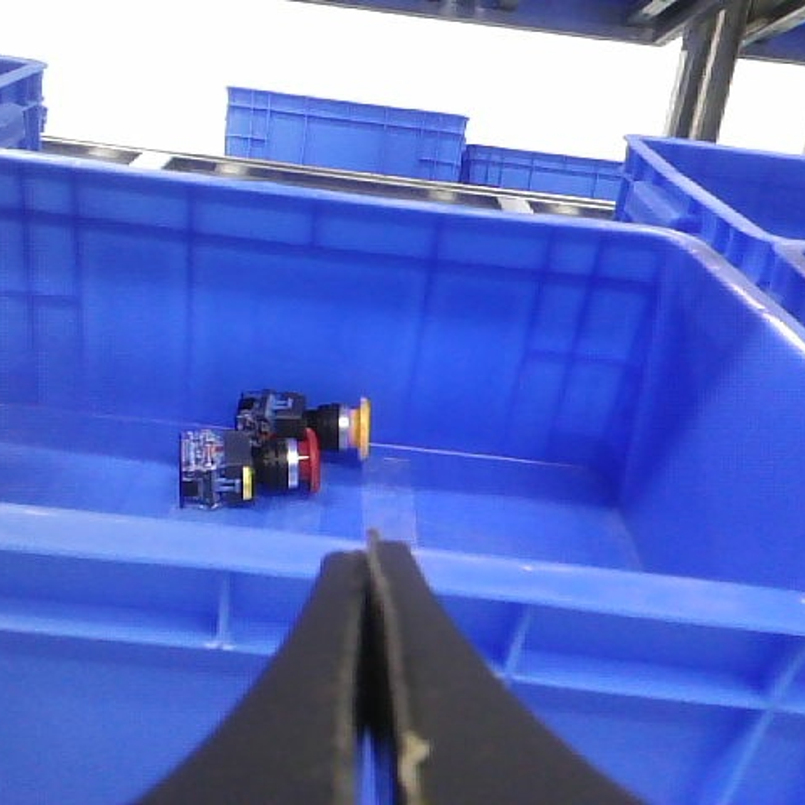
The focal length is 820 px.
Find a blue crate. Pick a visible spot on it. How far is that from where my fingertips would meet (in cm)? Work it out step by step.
Where the fingertips would meet: pixel (373, 609), depth ~ 11.7 cm
Blue crate: pixel (415, 143), depth ~ 149.1 cm
Forward = object depth - fingertip depth = 149.1 - 11.7 = 137.4 cm
Right of the fingertips ~ 11.0 cm
Down from the fingertips ~ -46.4 cm
Straight-line distance = sqrt(forward**2 + right**2 + down**2) = sqrt(137.4**2 + 11.0**2 + (-46.4)**2) = 145.4 cm
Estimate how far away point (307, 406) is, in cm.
51.8
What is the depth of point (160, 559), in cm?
18.1
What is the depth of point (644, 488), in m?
0.46
